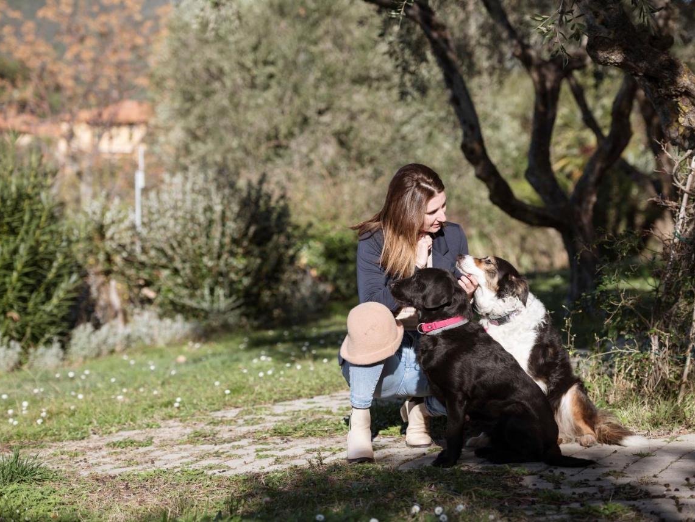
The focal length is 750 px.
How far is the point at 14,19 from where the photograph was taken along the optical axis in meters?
25.7

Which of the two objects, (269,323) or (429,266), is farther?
(269,323)

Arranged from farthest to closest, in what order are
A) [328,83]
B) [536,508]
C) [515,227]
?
1. [328,83]
2. [515,227]
3. [536,508]

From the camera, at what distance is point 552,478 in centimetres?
368

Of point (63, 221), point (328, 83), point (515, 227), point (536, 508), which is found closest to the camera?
point (536, 508)

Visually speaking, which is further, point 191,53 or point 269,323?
point 191,53

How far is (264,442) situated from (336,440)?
0.51 metres

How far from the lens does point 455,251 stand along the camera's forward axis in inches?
192

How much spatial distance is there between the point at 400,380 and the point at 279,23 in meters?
17.9

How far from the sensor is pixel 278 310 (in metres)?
12.7

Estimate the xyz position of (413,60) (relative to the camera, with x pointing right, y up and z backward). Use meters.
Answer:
(0.97, 2.95, -11.07)

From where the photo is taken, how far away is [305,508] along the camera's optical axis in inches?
134

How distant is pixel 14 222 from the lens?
998 cm

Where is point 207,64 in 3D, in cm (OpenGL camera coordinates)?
(-397, 557, -2134)

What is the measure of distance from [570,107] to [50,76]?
54.5 ft

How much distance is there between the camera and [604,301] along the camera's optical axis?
518 centimetres

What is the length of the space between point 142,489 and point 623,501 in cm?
247

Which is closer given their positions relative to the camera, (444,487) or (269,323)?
(444,487)

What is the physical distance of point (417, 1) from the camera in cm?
862

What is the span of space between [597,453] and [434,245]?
62.9 inches

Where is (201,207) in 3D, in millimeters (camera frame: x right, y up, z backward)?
(-2226, 809, -11470)

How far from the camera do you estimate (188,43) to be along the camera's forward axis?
2183cm

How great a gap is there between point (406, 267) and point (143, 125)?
25017 millimetres
